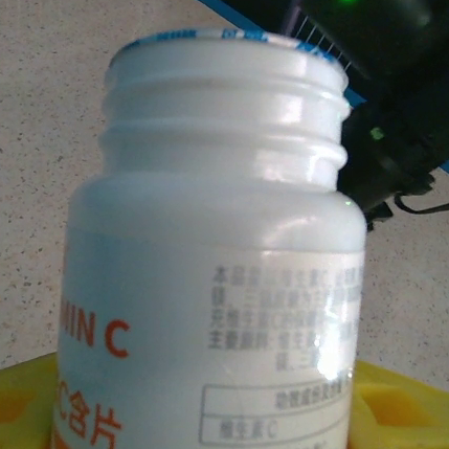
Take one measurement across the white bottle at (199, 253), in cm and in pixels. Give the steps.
Real span ≈ 4.2 cm
Endpoints: (67, 243), (361, 266)
Apparent span = √((361 − 67)² + (266 − 243)²) = 295 px
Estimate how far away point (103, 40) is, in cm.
47.6
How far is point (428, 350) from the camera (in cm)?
34.0
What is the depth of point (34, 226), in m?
0.298
